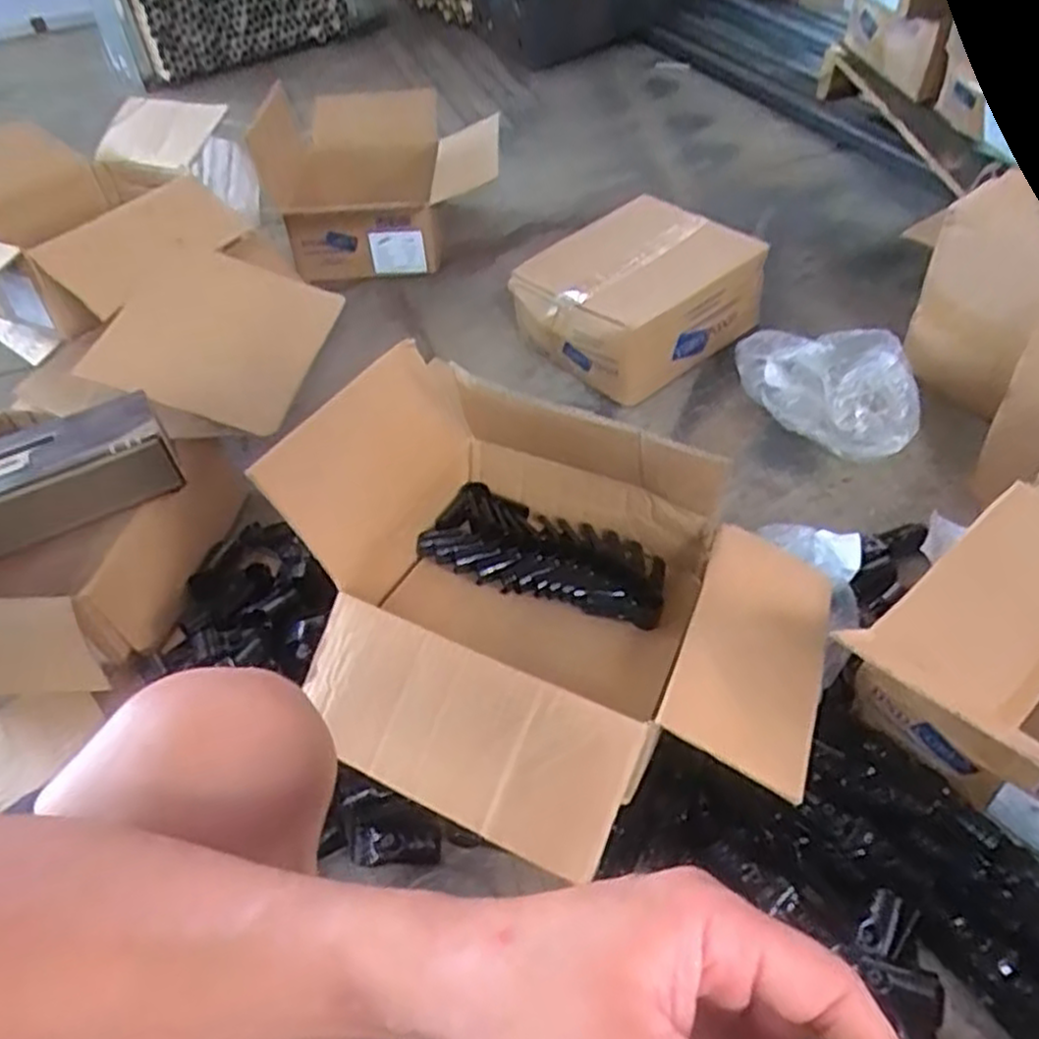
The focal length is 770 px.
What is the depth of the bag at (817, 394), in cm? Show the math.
Edge pixels: (744, 392), (919, 392)
Real size ≈ 24.1 cm
Apparent size = 919 - 744 = 175 px
Depth = focal length * real size / apparent size = 770 * 24.1 / 175 = 106.0 cm
